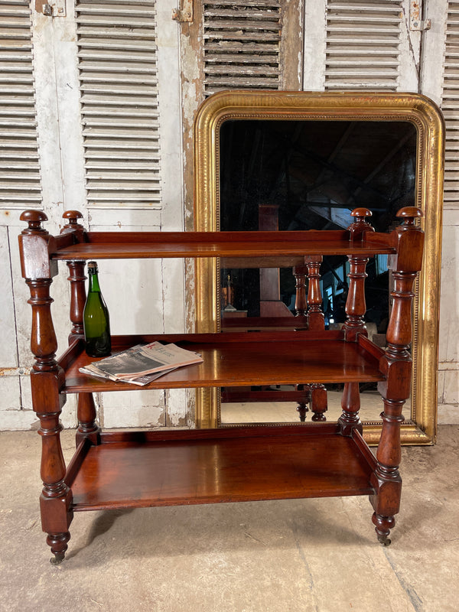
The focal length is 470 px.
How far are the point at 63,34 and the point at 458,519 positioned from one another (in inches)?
116

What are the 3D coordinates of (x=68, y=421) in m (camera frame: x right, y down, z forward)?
(-0.95, 0.68, 2.76)

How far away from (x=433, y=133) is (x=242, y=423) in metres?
1.86

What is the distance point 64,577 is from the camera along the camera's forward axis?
5.32 feet

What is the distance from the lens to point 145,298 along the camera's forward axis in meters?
2.65

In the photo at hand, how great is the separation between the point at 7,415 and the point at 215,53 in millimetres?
2324

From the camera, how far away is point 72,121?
98.0 inches

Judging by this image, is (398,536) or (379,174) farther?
(379,174)

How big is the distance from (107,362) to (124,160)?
130cm

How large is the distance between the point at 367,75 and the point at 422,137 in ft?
1.46

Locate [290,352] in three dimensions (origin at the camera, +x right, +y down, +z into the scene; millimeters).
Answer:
(255, 194, 1962)

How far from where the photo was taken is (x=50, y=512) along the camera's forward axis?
1.64 meters

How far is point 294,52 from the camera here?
8.11 feet

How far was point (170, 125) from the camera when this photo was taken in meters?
2.52

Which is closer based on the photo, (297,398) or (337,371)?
(337,371)

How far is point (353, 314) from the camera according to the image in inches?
84.4

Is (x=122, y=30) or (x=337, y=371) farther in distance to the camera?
(x=122, y=30)

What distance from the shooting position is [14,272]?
2.61 m

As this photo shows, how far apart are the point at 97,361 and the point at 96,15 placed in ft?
6.01

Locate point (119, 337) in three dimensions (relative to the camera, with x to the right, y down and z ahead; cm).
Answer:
(-48, 14, 203)

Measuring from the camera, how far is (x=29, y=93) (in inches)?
97.7
